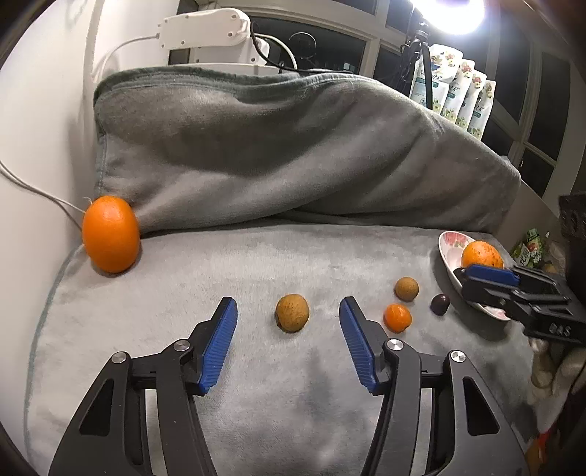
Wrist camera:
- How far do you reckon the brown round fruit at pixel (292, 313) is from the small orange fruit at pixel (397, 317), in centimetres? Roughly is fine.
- About 10 centimetres.
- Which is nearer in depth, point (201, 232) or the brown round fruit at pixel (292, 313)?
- The brown round fruit at pixel (292, 313), it seems.
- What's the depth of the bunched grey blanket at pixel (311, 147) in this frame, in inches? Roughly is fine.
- The bunched grey blanket at pixel (311, 147) sits about 10 inches away.
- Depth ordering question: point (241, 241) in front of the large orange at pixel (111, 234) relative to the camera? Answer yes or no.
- No
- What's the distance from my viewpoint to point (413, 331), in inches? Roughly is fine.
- About 7 inches from the camera.
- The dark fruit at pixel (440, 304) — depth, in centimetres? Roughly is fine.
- The dark fruit at pixel (440, 304) sits about 20 centimetres away.
